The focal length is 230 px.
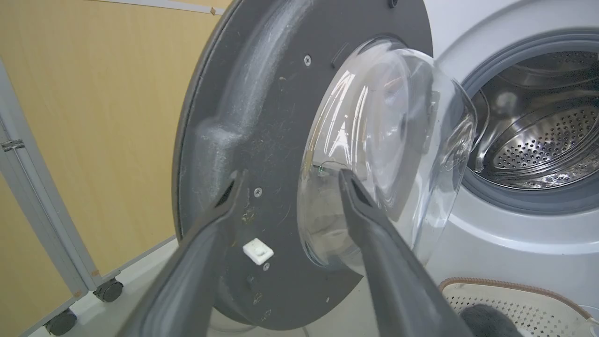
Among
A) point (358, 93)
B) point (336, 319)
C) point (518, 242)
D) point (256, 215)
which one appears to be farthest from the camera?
point (336, 319)

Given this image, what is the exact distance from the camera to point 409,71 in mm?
238

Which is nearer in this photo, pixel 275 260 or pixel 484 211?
pixel 275 260

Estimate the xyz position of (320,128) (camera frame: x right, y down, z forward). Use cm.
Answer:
(1.9, -3.0, 20.0)

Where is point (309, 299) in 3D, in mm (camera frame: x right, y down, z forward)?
(13, 156, 259)

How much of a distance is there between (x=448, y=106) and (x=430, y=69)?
49mm

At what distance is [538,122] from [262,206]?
0.920 metres

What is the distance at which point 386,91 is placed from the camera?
223 mm

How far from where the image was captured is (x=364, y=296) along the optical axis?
64.7cm

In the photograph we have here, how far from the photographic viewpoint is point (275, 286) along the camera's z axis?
0.213 metres

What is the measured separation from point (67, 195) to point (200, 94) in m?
0.638

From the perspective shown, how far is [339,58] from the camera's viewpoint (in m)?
0.202

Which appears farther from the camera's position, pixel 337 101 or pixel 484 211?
pixel 484 211

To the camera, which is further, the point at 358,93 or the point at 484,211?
the point at 484,211

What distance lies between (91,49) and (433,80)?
705 millimetres

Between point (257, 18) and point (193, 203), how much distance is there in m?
0.134

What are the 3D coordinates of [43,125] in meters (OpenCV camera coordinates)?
(-0.556, -0.082, 0.470)

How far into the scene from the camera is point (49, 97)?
46.9 centimetres

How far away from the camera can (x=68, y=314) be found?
0.576m

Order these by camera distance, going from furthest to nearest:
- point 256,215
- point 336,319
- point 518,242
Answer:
point 336,319 > point 518,242 > point 256,215

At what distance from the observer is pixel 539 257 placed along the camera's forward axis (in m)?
0.449

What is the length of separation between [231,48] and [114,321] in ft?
2.705

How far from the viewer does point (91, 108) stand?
0.535 m
